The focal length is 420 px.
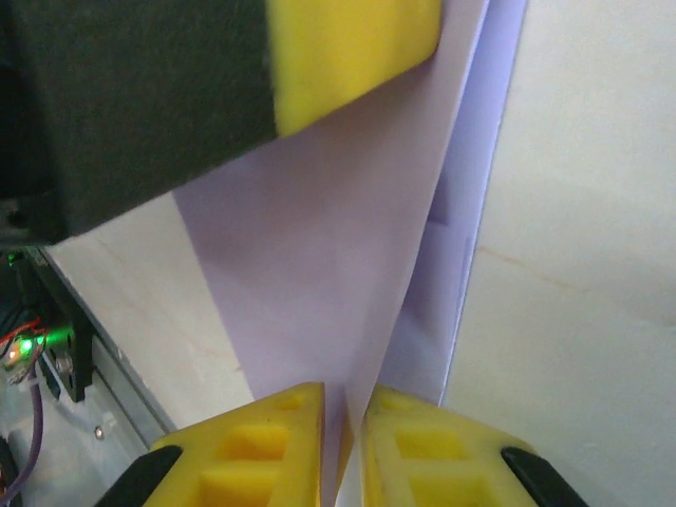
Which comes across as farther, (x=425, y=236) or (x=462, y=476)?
(x=425, y=236)

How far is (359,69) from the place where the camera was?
2.43 inches

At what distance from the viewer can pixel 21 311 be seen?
0.971 feet

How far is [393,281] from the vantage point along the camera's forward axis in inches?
3.82

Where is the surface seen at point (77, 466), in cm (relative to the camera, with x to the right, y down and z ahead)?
(-22.1, 18.2, 35.2)

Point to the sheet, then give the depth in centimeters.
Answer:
(317, 264), 11.3 centimeters

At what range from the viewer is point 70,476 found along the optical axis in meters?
0.380

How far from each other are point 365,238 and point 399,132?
26 mm

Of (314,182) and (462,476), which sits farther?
(314,182)

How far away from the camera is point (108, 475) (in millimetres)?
289

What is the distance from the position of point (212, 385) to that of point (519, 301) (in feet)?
0.419

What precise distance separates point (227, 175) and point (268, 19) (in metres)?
0.087

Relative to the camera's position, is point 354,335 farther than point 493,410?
Yes

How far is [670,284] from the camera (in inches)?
2.44

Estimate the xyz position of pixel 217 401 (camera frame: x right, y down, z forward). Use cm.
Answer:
(-4.7, 5.9, 16.5)

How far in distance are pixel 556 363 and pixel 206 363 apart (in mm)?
130

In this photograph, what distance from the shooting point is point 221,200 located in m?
0.138

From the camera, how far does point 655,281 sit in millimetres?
63
